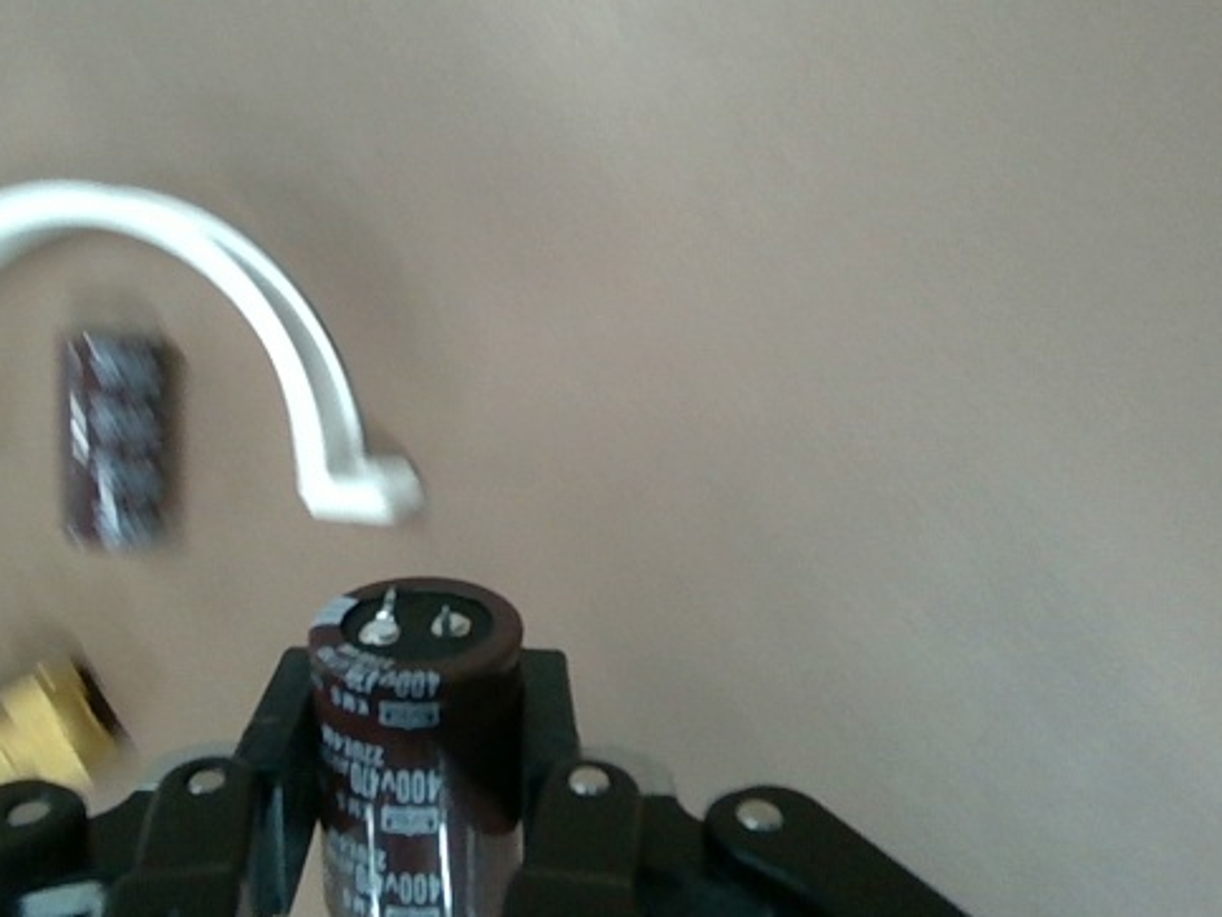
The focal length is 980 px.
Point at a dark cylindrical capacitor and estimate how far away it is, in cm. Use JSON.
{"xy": [112, 372], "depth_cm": 28.2}
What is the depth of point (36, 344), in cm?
31.5
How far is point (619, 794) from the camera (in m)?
0.115
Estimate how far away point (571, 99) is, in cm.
26.6
